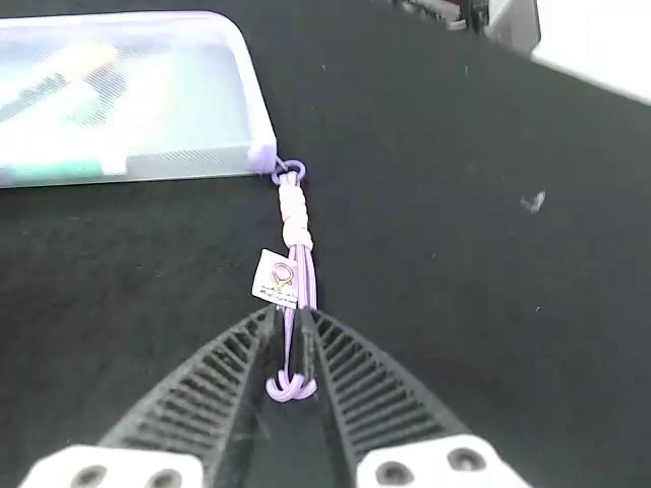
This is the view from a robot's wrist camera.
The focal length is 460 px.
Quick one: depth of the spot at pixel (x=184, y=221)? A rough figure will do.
284 mm

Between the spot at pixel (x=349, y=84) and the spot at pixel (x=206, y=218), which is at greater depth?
the spot at pixel (x=349, y=84)

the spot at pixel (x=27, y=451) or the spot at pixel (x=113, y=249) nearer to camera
the spot at pixel (x=27, y=451)

